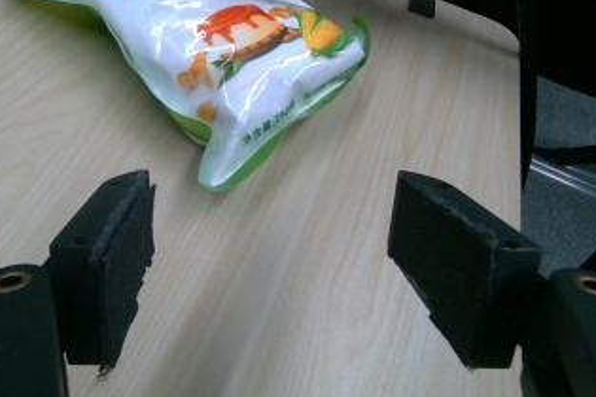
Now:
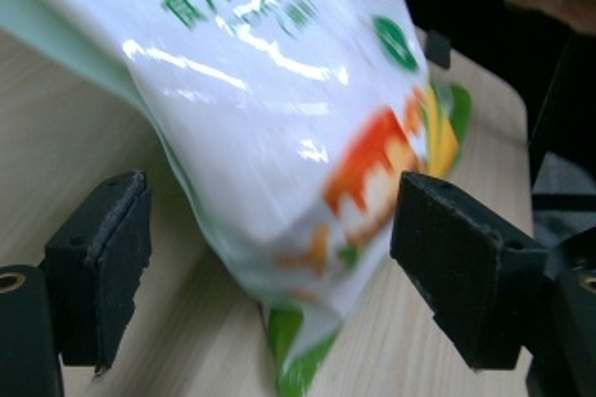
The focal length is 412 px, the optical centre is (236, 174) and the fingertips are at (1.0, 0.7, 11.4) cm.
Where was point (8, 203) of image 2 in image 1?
[40, 163]
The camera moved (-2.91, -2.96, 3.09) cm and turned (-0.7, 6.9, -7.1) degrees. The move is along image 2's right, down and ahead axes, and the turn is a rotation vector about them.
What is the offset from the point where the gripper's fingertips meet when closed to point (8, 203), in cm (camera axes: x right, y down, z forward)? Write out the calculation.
Same point in image 1: (40, 163)
Lens distortion: small
Without the rotation = (40, 163) rotated by (0.7, -6.9, 7.1) degrees = (-21, 128)
Parallax in y = 128 - 203 = -75 px
Pixels from centre = 128 - 174 = -46 px
Depth = (focal length * move down - pixels from centre * move ahead) / parallax = (412 * (-2.96) - (-46) * 3.09) / (-75) = (-1219.52 - (-142.14)) / (-75) = -1077.38 / (-75) = 14.4 cm
Right of the camera = (x - centre x) * depth / focal length = (8 - 236) * 14.4 / 412 = -8.0 cm
Down from the camera = (y - centre y) * depth / focal length = (203 - 174) * 14.4 / 412 = 1.0 cm
From the fingertips = (right, down, depth) - fingertips = (-8.0, 1.0, 14.4) - (1.0, 0.7, 11.4) = (-9.0, 0.3, 3.0) cm
Would the fingertips close on that exact spot? no
